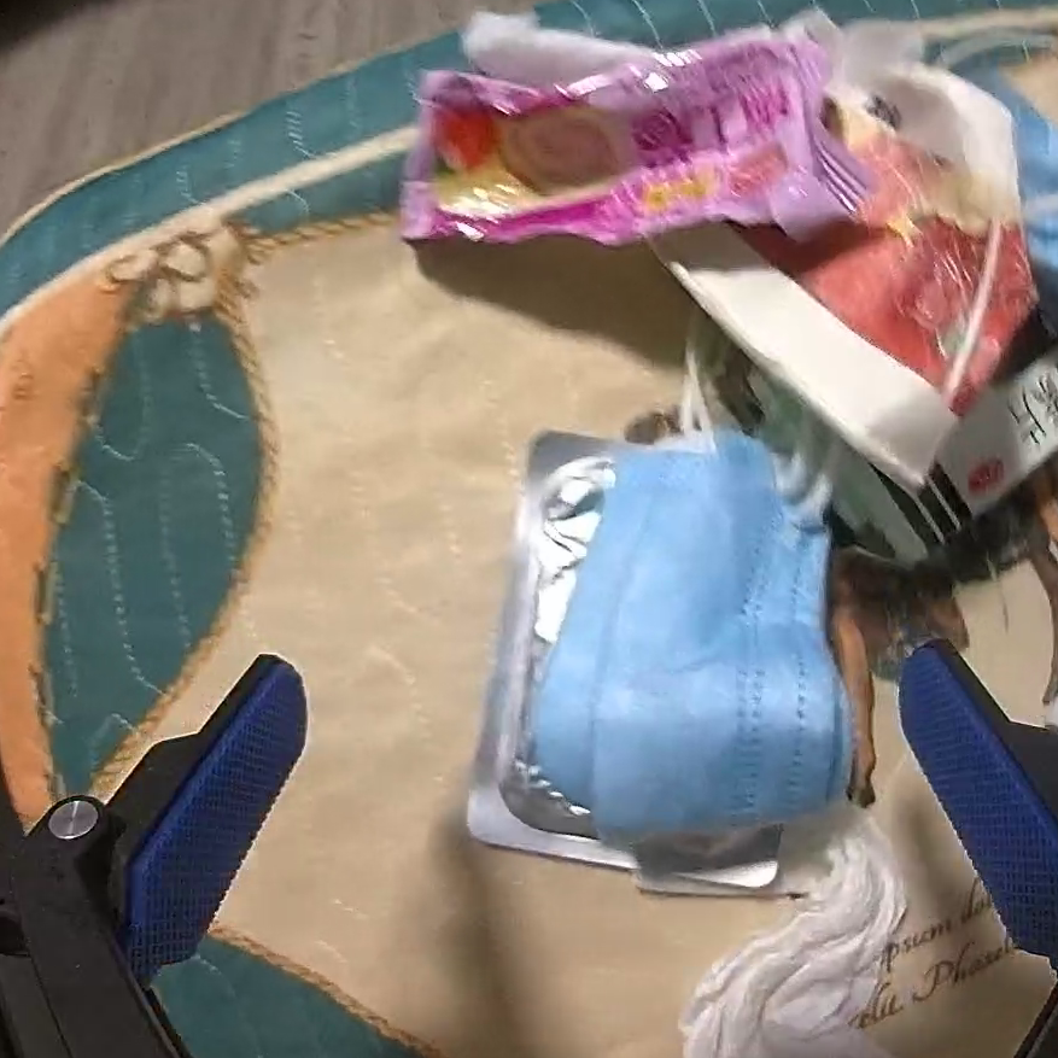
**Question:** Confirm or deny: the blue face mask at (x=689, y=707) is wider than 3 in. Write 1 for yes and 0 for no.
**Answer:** 0

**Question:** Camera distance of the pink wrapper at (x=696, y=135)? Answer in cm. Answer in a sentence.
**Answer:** The pink wrapper at (x=696, y=135) appears at a camera distance of 15.8 cm.

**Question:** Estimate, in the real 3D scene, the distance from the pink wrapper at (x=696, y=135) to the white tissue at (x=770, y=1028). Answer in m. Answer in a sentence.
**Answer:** Measured point to point, the pink wrapper at (x=696, y=135) and the white tissue at (x=770, y=1028) are 0.203 m apart.

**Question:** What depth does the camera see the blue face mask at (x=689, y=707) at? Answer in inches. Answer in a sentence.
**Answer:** Relative to the camera, the blue face mask at (x=689, y=707) sits at a depth of 4.6 in.

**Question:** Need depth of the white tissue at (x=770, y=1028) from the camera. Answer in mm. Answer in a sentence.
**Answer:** Looking through the camera, the white tissue at (x=770, y=1028) is about 125 mm away.

